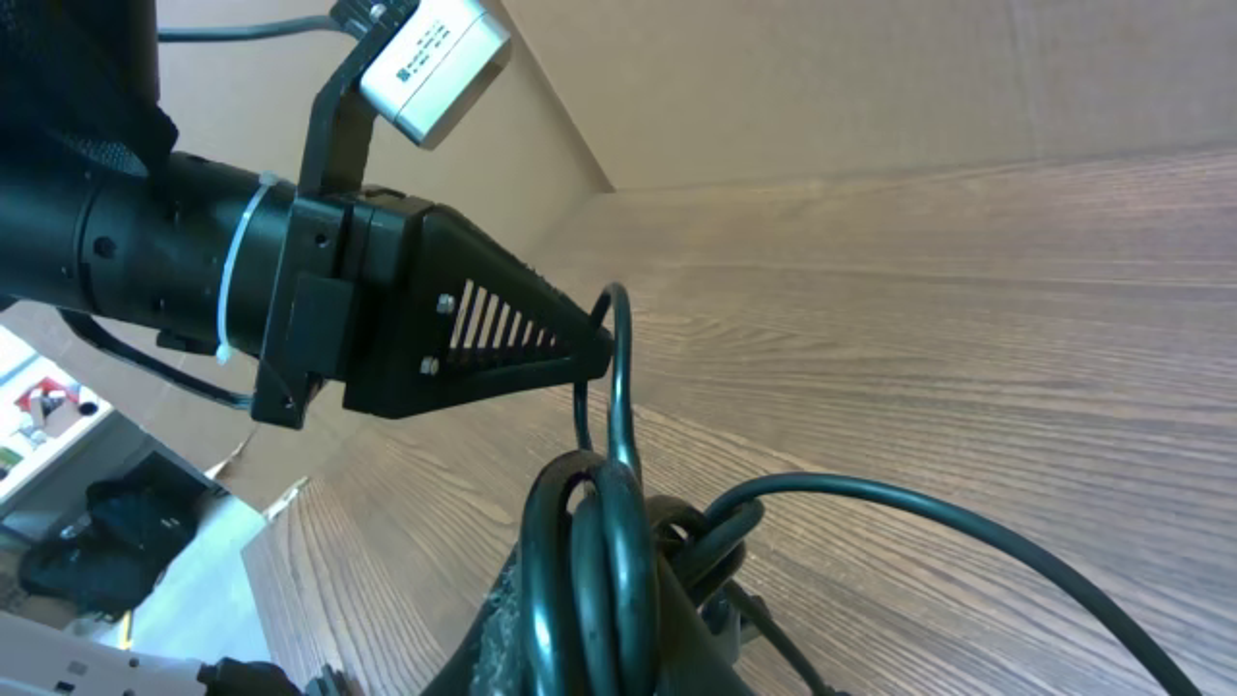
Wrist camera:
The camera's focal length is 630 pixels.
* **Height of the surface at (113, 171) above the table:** 39.6 cm.
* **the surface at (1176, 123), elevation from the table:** 2.3 cm.
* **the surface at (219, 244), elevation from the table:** 36.6 cm.
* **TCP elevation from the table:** 30.8 cm.
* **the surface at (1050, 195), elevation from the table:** 0.0 cm.
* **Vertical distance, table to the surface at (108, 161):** 39.8 cm.
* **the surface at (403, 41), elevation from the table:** 38.0 cm.
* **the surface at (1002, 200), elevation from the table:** 0.0 cm.
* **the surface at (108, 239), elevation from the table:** 38.4 cm.
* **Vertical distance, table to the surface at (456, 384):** 29.3 cm.
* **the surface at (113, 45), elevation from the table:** 41.6 cm.
